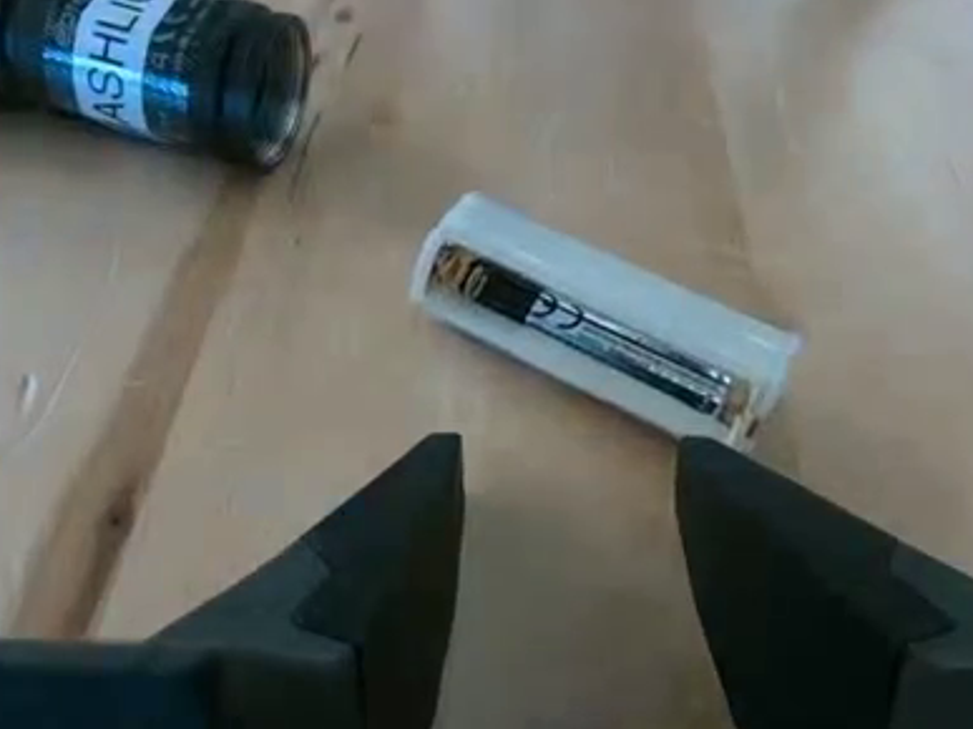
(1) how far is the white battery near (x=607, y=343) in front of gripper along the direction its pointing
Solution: 1.1 centimetres forward.
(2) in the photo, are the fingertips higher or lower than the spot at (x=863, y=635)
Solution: In the photo, the fingertips appear higher than the spot at (x=863, y=635).
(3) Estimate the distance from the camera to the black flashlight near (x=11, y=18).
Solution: It's about 13.4 centimetres away.
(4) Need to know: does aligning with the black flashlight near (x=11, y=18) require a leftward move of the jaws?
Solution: yes
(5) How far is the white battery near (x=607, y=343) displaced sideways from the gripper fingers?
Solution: That's 0.6 centimetres right.
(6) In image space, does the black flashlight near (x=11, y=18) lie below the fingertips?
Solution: No.
